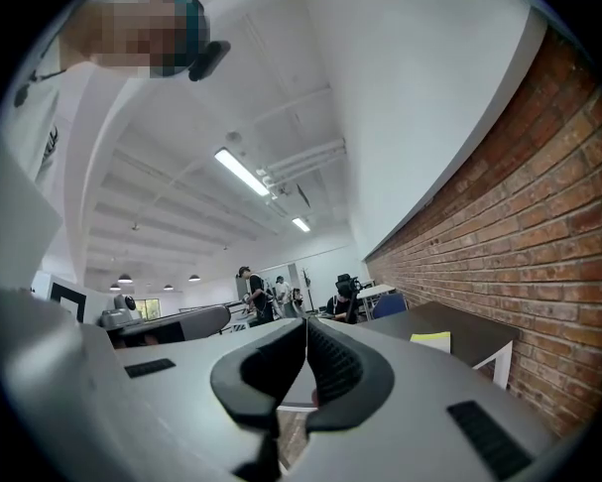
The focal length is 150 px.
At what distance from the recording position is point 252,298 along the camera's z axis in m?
2.532

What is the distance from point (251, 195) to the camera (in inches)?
139.93

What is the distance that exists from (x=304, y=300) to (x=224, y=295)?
9.827ft

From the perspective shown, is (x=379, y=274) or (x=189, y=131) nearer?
(x=189, y=131)

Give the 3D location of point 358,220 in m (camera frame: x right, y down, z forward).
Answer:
(1.176, -0.422, 2.956)

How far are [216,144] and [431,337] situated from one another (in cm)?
303.6

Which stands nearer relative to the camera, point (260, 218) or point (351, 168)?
point (351, 168)

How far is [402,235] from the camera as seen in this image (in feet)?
4.329

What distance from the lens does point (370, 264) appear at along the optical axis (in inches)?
154.02

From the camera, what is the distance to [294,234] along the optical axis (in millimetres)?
5595

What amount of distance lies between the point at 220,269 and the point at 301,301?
344.9 centimetres

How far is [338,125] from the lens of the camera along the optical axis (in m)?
1.744

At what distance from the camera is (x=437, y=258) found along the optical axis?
0.777 metres

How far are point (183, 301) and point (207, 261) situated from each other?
6.748ft

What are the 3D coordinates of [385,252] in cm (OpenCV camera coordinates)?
(128.2, 16.9, 210.3)

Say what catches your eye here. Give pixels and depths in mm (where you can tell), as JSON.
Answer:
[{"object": "book", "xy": [431, 341], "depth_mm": 432}, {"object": "table", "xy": [477, 337]}]

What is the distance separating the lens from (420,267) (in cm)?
106.5

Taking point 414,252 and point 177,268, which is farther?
point 177,268
